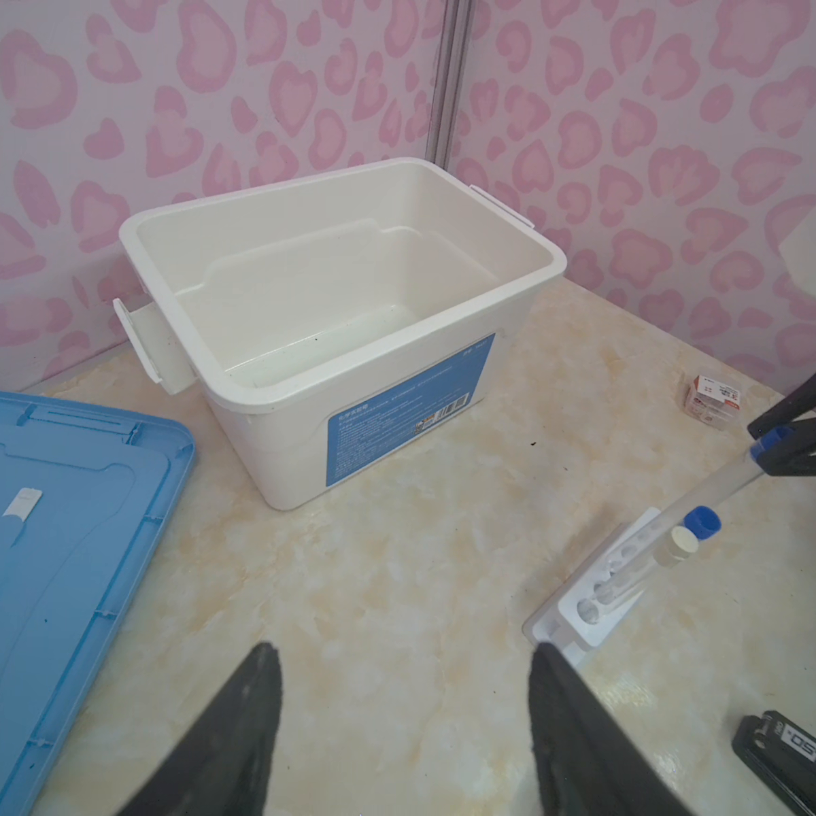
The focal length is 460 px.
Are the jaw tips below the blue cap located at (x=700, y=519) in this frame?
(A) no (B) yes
B
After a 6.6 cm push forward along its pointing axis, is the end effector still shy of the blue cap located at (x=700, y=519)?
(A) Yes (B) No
A
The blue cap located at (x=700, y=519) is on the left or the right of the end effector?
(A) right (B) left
A
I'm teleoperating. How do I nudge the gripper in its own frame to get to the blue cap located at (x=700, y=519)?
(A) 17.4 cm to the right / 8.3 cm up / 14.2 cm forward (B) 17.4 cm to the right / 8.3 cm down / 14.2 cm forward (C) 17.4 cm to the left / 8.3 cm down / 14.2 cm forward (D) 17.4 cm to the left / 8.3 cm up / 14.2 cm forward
B
